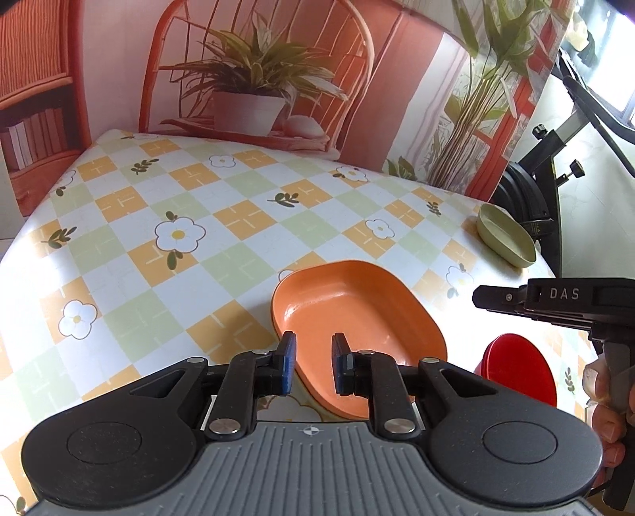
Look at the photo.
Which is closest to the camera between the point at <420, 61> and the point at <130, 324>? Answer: The point at <130, 324>.
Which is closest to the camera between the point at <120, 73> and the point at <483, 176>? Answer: The point at <120, 73>.
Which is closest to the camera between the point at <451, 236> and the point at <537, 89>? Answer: The point at <451, 236>.
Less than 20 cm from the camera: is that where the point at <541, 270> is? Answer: No.
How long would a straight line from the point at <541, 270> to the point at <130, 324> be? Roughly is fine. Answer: 64 cm.
